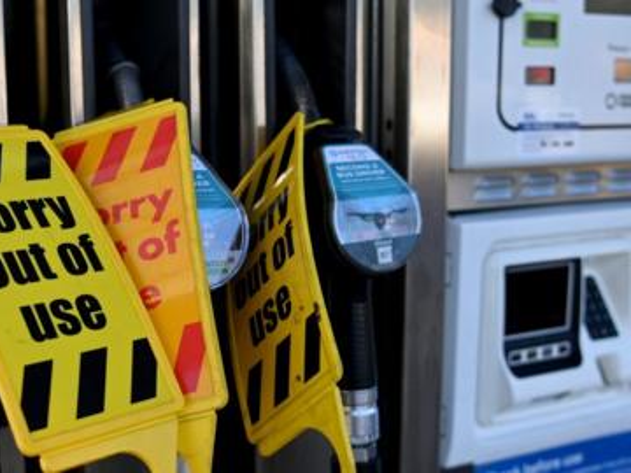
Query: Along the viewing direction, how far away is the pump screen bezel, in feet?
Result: ~5.2 feet
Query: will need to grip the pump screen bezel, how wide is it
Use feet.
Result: ~0.3 feet
